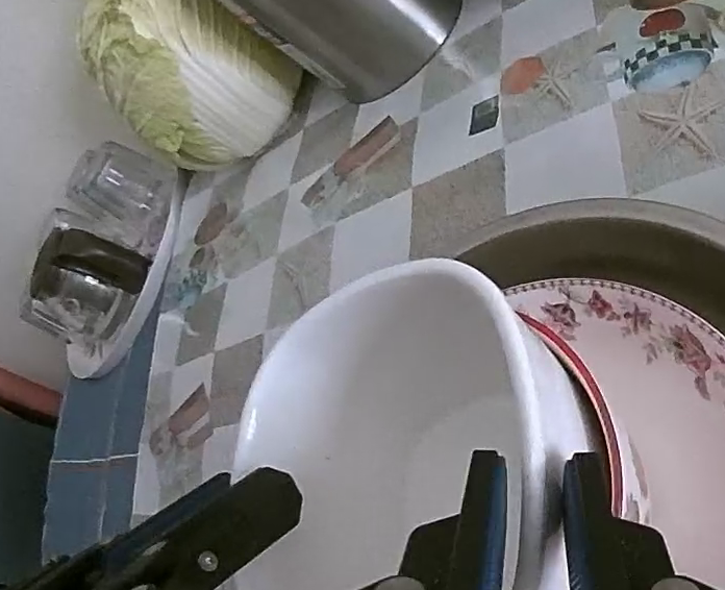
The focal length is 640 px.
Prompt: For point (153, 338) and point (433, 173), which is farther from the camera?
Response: point (153, 338)

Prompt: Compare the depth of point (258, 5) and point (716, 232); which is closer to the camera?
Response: point (716, 232)

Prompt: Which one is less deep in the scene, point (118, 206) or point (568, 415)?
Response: point (568, 415)

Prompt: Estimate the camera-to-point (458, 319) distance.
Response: about 170 mm

